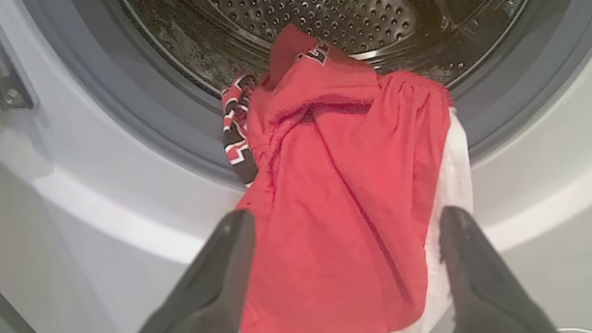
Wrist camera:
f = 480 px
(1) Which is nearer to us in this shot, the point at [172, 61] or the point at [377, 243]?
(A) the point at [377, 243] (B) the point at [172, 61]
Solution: A
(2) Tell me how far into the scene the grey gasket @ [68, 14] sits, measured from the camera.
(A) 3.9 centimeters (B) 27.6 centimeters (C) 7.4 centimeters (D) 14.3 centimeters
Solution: B
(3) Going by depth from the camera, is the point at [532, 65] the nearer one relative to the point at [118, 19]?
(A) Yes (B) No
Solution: A
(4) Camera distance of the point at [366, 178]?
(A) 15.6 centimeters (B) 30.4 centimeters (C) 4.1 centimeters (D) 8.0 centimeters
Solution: B
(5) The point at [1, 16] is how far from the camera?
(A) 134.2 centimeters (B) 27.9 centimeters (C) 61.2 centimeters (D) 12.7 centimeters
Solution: B
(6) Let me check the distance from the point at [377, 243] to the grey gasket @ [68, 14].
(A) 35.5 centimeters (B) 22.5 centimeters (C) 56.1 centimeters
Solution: B
